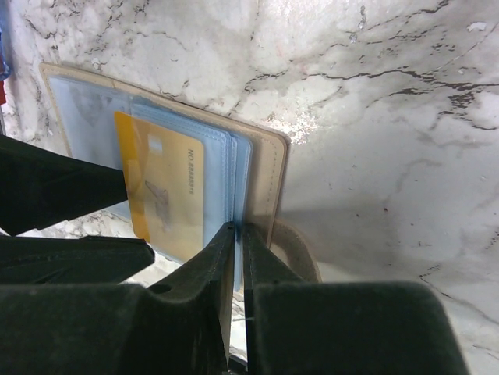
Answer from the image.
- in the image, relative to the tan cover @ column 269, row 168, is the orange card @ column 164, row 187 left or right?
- left
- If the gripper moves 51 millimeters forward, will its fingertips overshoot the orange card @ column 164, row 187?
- yes
